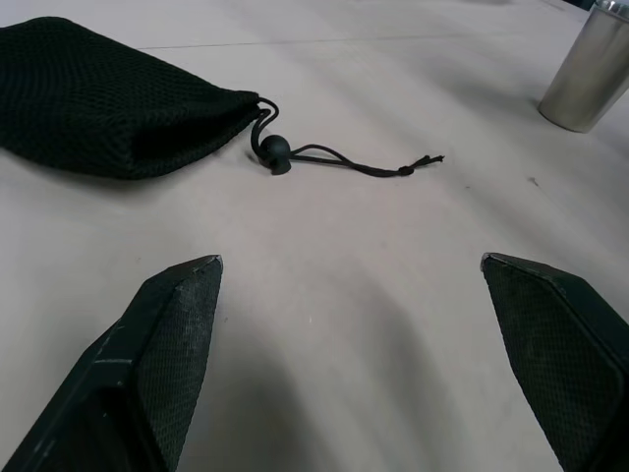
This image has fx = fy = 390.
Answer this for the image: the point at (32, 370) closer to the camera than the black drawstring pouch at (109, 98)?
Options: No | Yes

Yes

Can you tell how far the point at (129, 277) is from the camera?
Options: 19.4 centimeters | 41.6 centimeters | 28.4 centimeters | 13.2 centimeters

13.2 centimeters

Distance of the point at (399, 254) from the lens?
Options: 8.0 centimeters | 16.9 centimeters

16.9 centimeters

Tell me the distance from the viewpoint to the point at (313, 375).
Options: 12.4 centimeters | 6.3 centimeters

12.4 centimeters

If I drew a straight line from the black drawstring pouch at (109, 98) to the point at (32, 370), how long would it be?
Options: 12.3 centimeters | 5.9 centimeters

12.3 centimeters

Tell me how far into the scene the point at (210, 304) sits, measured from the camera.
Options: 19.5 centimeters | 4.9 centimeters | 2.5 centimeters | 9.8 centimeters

9.8 centimeters

